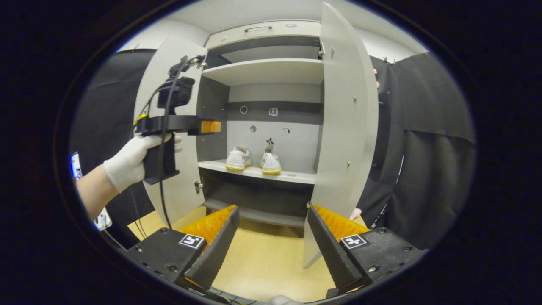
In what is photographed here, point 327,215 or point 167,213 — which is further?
point 167,213

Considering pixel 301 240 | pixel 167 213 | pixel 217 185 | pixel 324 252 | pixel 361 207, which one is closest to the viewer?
pixel 324 252

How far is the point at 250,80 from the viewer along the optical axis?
569 mm

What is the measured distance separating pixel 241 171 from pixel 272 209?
0.238 m

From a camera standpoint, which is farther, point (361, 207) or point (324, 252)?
point (361, 207)

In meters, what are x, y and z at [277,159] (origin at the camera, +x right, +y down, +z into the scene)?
(0.019, 0.014, 0.476)

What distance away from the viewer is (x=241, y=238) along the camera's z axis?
473 millimetres

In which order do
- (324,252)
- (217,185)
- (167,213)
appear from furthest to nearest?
(217,185)
(167,213)
(324,252)

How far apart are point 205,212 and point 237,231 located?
236 millimetres

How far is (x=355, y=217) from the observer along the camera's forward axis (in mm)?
627

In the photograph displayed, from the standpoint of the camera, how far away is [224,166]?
1.653ft

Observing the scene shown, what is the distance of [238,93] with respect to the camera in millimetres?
667

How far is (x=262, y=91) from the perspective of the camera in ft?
2.104

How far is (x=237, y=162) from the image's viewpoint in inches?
17.24

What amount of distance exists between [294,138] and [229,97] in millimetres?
454

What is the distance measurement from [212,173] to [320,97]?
0.674 m

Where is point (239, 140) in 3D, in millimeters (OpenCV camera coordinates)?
(-182, -98, 732)

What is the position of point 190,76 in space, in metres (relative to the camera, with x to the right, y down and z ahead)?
(-0.308, -0.340, 0.356)

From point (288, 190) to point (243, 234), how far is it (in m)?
0.357

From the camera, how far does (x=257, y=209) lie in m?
0.532

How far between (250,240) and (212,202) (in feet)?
0.838

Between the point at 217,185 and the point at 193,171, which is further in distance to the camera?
the point at 217,185

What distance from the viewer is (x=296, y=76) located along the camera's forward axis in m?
0.491
